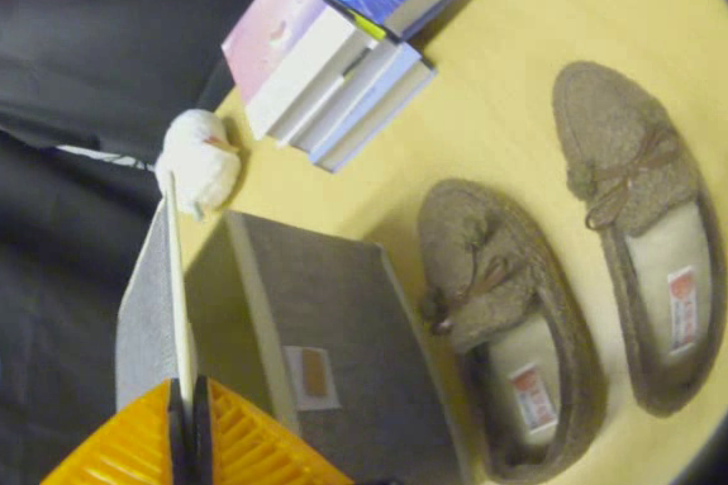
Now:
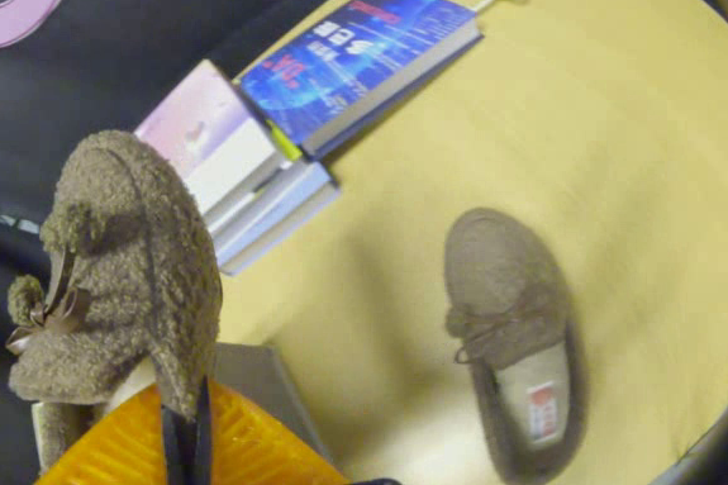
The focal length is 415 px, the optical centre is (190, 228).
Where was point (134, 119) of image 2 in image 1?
[220, 36]
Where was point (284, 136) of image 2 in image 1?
[366, 19]
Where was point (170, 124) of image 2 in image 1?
[253, 30]
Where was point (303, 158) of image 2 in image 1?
[389, 39]
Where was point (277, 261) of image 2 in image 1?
[379, 149]
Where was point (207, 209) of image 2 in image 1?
[299, 97]
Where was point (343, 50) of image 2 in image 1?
out of view
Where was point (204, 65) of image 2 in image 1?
out of view
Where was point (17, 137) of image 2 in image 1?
[110, 75]
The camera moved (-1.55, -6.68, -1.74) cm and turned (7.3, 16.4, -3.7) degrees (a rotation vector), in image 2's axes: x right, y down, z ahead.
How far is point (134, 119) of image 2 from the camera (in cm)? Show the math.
In image 1: (220, 36)
Lens distortion: too large to triangulate
Depth by eye ≈ 82.0 cm
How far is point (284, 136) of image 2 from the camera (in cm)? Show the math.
In image 1: (366, 19)
Lens distortion: too large to triangulate
Depth by eye ≈ 40.6 cm
